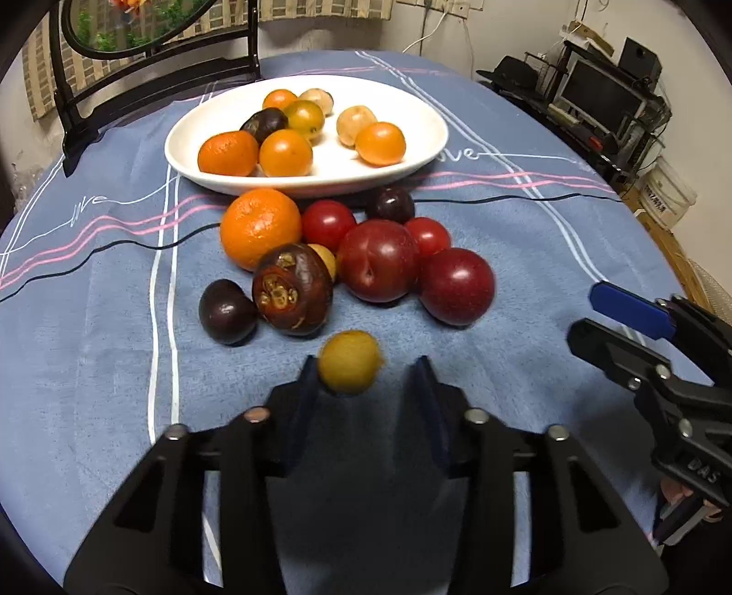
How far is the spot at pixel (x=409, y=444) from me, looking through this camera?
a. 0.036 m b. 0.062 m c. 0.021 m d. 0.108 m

d

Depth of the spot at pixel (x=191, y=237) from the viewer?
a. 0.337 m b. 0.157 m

b

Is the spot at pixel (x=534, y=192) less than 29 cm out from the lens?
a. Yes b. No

a

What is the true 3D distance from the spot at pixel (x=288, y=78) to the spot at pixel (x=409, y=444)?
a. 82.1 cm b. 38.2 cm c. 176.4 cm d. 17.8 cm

b

